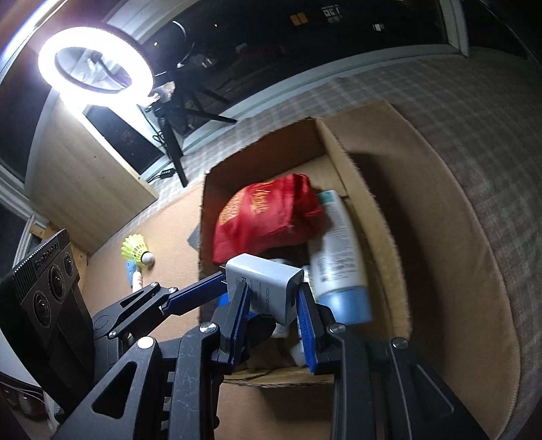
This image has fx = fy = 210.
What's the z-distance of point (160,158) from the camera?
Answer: Around 0.544 metres.
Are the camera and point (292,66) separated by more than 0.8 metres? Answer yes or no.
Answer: no
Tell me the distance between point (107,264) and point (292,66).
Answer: I get 0.773 metres.
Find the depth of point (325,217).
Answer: 0.196 metres or so.
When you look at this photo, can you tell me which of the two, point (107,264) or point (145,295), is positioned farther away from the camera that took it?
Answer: Point (107,264), by depth.
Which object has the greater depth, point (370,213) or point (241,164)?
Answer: It's point (241,164).
